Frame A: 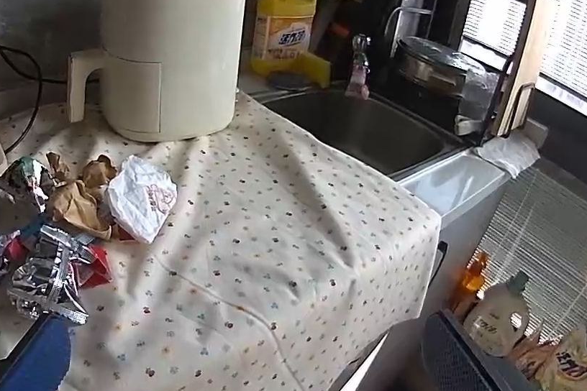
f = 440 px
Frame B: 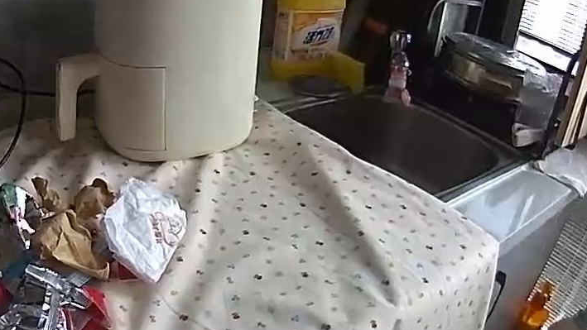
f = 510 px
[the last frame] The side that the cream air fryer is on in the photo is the left.
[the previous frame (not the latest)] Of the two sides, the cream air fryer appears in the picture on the left.
